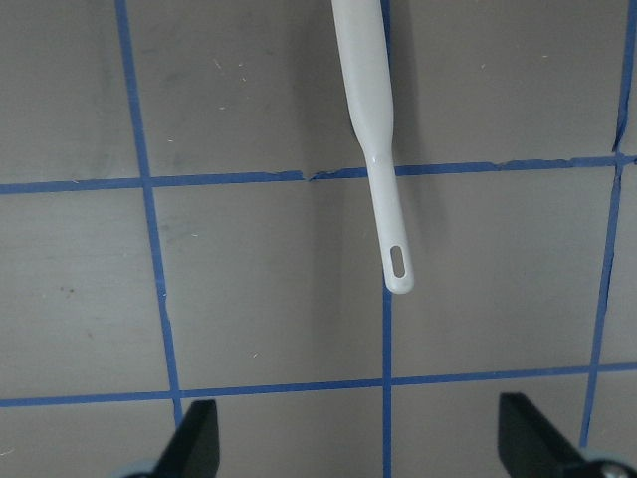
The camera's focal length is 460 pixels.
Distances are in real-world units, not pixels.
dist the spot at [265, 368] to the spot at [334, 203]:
0.199 m
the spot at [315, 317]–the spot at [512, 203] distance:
0.234 m
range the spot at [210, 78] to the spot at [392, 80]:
0.169 m
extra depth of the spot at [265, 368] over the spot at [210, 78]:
0.082 m
